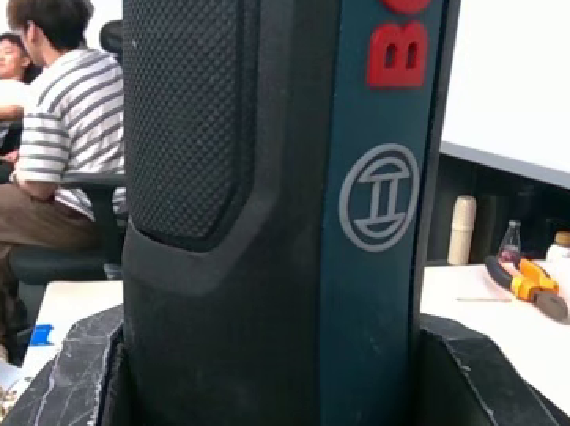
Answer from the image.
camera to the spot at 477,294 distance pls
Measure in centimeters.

67.0 cm or so.

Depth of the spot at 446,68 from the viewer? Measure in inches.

Maybe 2.7 in.

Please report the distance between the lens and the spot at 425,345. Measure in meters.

Approximately 0.080 m.

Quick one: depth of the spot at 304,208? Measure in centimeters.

I'd say 6.3 cm.

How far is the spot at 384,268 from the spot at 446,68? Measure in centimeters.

My estimate is 2.2 cm.

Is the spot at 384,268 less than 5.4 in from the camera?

yes

